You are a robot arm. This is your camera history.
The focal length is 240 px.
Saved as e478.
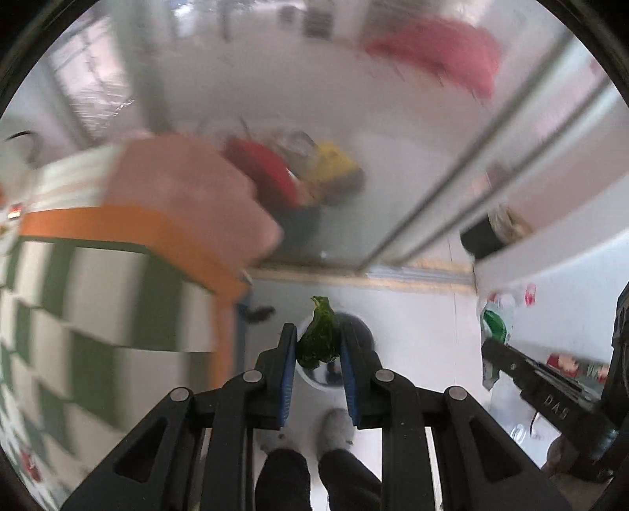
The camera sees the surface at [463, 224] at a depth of 60.9 centimetres.
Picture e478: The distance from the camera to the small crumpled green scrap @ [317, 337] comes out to 11.3 centimetres.
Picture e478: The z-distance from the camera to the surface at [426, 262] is 108.2 centimetres.
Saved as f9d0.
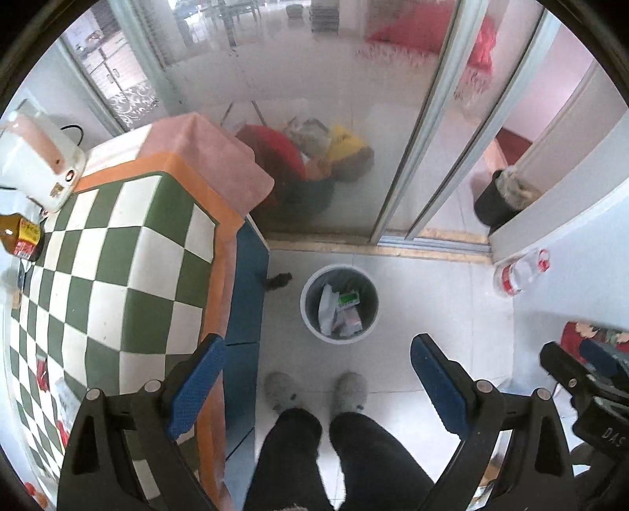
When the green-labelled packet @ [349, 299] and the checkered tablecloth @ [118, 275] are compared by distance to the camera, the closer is the checkered tablecloth.
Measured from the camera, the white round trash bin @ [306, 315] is 73.2 centimetres away.
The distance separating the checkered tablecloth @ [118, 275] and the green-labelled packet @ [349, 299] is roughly 71.7 centimetres.
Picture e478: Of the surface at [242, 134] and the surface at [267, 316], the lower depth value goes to the surface at [242, 134].
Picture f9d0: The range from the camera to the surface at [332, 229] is 101.6 centimetres.
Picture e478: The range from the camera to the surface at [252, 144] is 39.6 centimetres.
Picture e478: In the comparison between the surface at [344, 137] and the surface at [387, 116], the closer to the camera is the surface at [387, 116].
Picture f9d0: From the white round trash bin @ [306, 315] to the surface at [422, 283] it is 58.2 centimetres.
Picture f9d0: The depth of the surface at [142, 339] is 22.2 centimetres.
